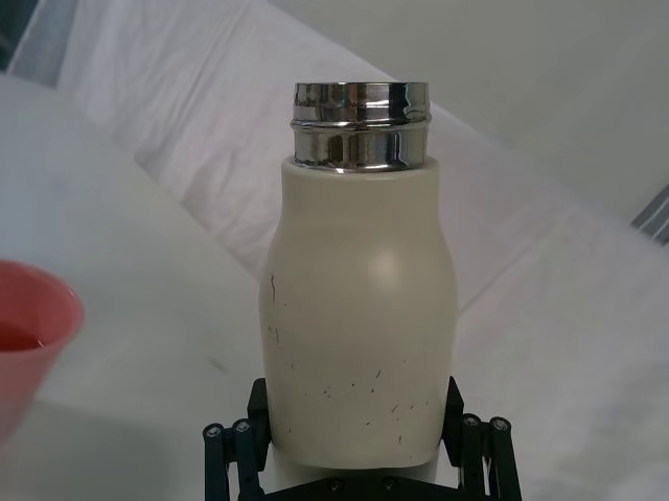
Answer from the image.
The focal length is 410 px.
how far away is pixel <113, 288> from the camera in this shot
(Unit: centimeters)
36.9 cm
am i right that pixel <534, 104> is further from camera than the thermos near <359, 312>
yes
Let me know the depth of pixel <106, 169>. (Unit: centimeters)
56.3 cm
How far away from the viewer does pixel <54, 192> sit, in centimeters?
44.4 cm
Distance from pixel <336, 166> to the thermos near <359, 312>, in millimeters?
40 mm
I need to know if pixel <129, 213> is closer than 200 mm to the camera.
no
